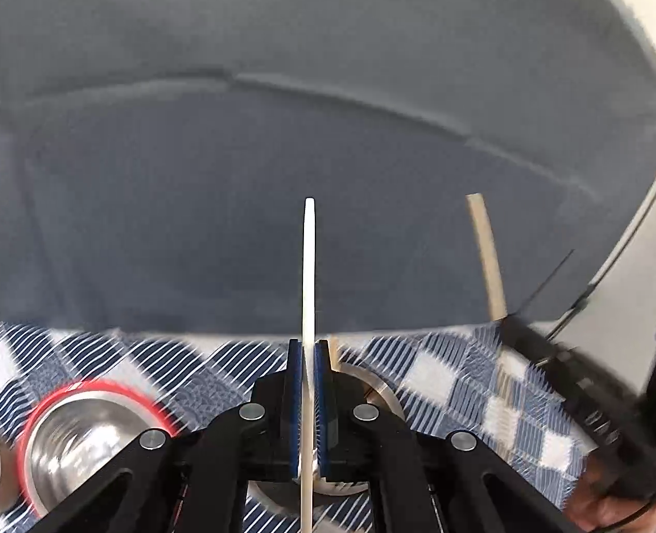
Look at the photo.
Query: Looking at this photo, what's the depth of the surface at [550, 132]?
(A) 0.387 metres (B) 0.265 metres
Result: B
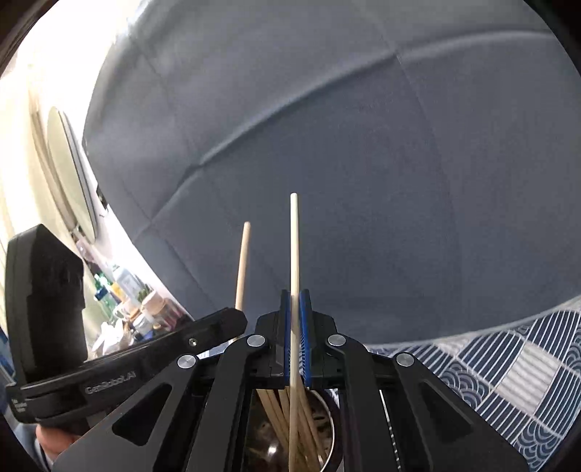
Query: Looking at this photo, what's the depth of the surface at [224, 89]?
(A) 0.234 metres (B) 0.156 metres (C) 0.104 metres
Result: B
